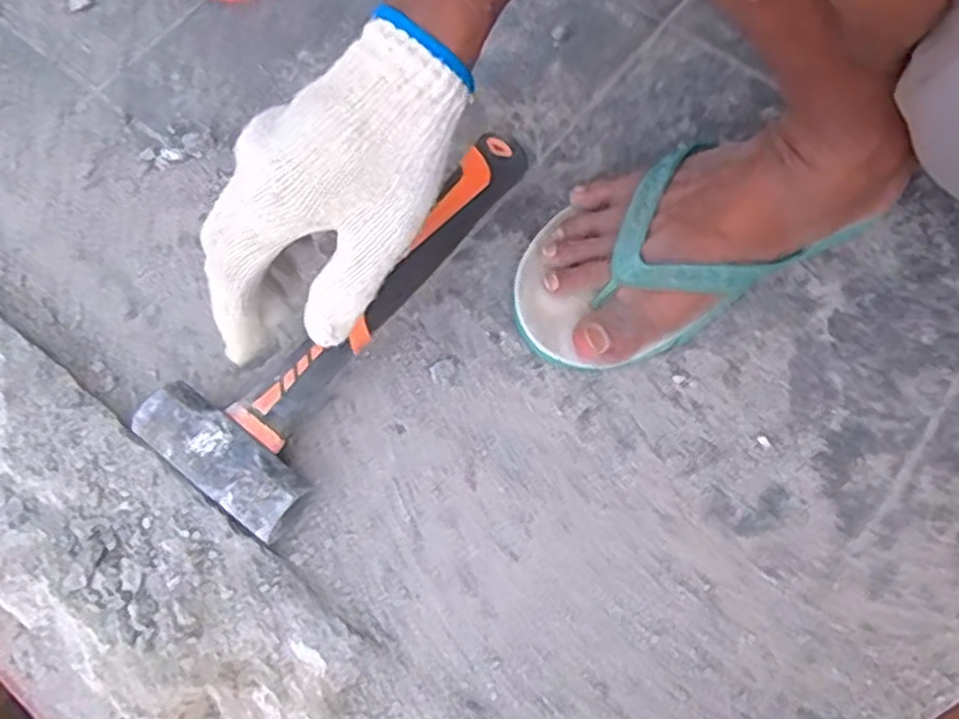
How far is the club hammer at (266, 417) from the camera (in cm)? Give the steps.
Edge pixels: (489, 132), (217, 506)
True span parallel to the image plane ≈ 28.0 cm
Span in pixels = √((489 - 217)² + (506 - 132)²) = 462 px
Focal length ≈ 770 px
Depth = focal length · true span / span in pixels = 770 · 28.0 / 462 = 46.7 cm
